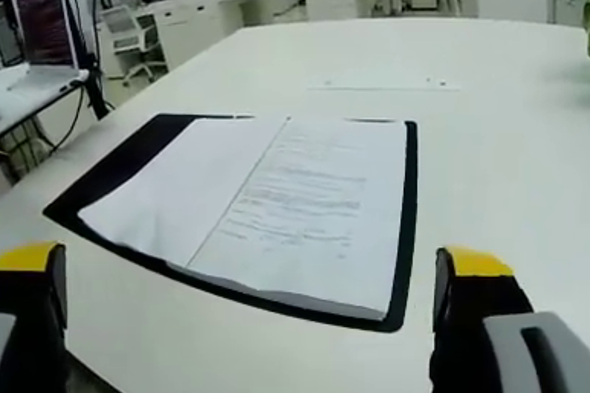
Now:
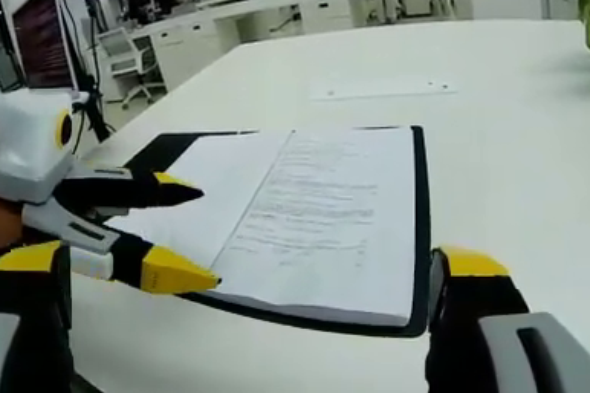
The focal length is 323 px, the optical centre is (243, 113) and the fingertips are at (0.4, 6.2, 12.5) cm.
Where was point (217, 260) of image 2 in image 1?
[206, 243]
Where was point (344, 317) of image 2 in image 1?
[324, 307]
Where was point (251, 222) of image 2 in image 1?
[240, 207]
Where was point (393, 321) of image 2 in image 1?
[371, 315]
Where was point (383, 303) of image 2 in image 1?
[362, 296]
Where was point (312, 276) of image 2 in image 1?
[296, 264]
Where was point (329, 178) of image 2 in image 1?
[320, 167]
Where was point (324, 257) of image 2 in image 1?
[310, 246]
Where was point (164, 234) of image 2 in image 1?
[154, 214]
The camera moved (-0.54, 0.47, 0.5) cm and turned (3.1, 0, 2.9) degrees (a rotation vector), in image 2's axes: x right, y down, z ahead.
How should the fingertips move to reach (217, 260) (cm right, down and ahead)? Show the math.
Same point in image 1: (206, 243)
Lens distortion: small
Without the rotation = (206, 243) rotated by (-3.1, 0, -2.9) degrees = (212, 266)
Parallax in y = 266 - 260 = 6 px, too small to triangulate
Estimated depth ~ 29.3 cm
Right of the camera ~ -2.5 cm
Down from the camera ~ 14.4 cm
Offset = (right, down, depth) - fingertips = (-2.5, 14.4, 29.3) - (0.4, 6.2, 12.5) = (-2.9, 8.2, 16.8) cm
Between the fingers? no
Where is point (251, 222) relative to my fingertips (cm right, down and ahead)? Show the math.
Same point in image 1: (240, 207)
Lens distortion: small
Without the rotation = (240, 207) rotated by (-3.1, 0, -2.9) degrees = (245, 226)
Parallax in x = 245 - 251 = -6 px, too small to triangulate
Estimated depth ~ 33.4 cm
Right of the camera ~ 0.9 cm
Down from the camera ~ 11.7 cm
Offset = (right, down, depth) - fingertips = (0.9, 11.7, 33.4) - (0.4, 6.2, 12.5) = (0.5, 5.5, 20.9) cm
Between the fingers? no
